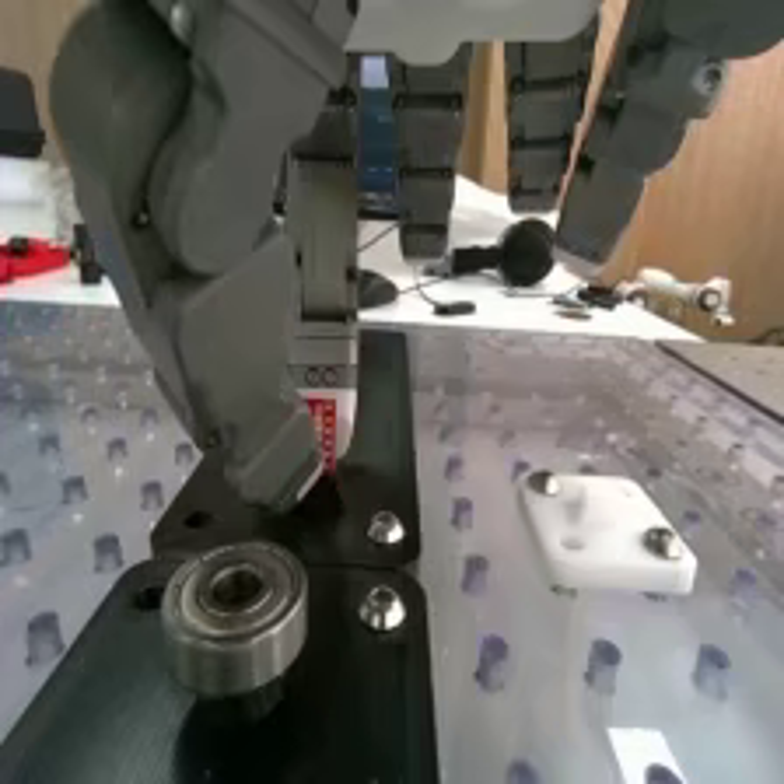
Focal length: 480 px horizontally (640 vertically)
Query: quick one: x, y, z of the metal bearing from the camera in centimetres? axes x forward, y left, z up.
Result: (7.7, 2.7, -2.7)
